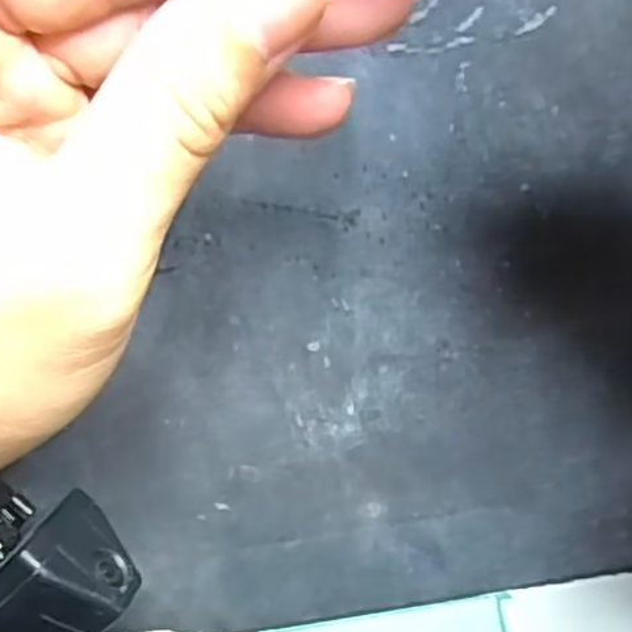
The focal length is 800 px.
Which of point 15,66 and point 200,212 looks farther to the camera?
point 200,212

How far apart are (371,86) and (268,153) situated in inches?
1.26

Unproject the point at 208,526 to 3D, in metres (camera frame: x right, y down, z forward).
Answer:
(-0.031, 0.060, 0.220)

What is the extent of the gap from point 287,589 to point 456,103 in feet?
0.46

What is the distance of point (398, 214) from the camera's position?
23.0 cm

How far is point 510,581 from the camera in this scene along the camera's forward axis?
221 mm

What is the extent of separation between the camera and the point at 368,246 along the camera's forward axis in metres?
0.23

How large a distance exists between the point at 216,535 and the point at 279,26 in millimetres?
138

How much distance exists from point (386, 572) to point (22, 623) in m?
0.10

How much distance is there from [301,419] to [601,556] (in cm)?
9.3

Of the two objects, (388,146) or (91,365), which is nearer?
(91,365)

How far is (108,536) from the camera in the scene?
192mm

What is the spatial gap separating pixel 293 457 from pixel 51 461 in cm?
6.9

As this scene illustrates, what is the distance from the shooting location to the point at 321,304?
22.7 centimetres

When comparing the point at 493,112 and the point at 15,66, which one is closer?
the point at 15,66

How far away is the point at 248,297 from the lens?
22.7 cm

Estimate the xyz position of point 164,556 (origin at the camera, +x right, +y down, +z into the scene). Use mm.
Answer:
(-44, 69, 220)

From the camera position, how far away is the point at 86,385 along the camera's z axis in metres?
0.14

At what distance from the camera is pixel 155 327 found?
22.7cm

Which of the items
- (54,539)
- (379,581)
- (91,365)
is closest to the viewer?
(91,365)

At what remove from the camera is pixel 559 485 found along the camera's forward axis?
224 millimetres

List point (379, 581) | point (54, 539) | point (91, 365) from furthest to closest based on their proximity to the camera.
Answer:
point (379, 581) > point (54, 539) > point (91, 365)

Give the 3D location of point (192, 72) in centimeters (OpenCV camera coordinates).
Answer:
(-1.9, -3.6, 13.2)
